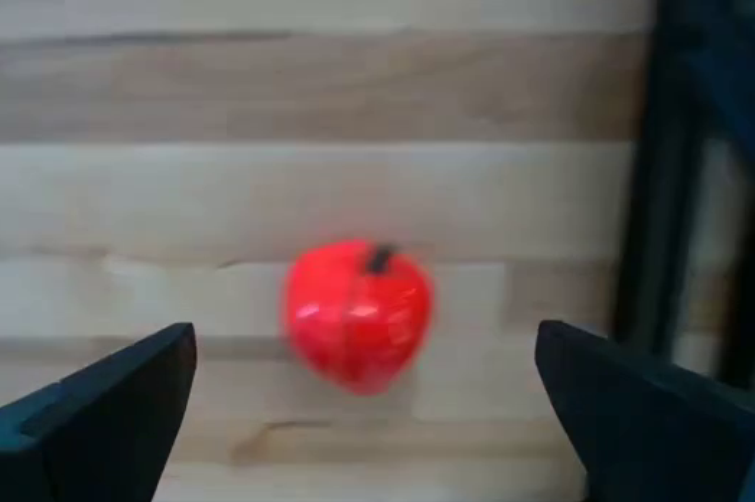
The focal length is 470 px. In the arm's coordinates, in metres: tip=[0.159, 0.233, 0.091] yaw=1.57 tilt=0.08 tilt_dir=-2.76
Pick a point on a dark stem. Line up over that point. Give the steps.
Dark stem: at (380, 258)
Where the gripper would land: (358, 260)
Error right in the image ≈ 0.008 m
Error up in the image ≈ 0.000 m
Image right, in the arm's axes = (cos(yaw), sin(yaw)) = (cos(1.57), sin(1.57)) = (0.001, 1.000)
Image up, in the arm's axes = (-sin(yaw), cos(yaw)) = (-1.000, 0.001)
Move = error right · image right + error up · image up = 0.008 · (0.001, 1.000) + 0.000 · (-1.000, 0.001) = (0.000, 0.008) m
New position = tip + move = (0.159, 0.233) + (0.000, 0.008) = (0.159, 0.241) m
Distance to move = √(0.000² + 0.008²) = 0.008 m
Lined up already (within 0.02 m)? 0.008 < 0.02, so yes
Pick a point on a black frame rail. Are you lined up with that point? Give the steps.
Black frame rail: at (680, 217)
Where the gripper would land: (358, 260)
Error right in the image ≈ 0.141 m
Error up in the image ≈ 0.010 m
Image right, in the arm's axes = (cos(yaw), sin(yaw)) = (cos(1.57), sin(1.57)) = (0.001, 1.000)
Image up, in the arm's axes = (-sin(yaw), cos(yaw)) = (-1.000, 0.001)
Move = error right · image right + error up · image up = 0.141 · (0.001, 1.000) + 0.010 · (-1.000, 0.001) = (-0.010, 0.141) m
New position = tip + move = (0.159, 0.233) + (-0.010, 0.141) = (0.149, 0.374) m
Distance to move = √((-0.010)² + 0.141²) = 0.141 m
Lined up (within 0.02 m)? 0.141 ≥ 0.02, so no
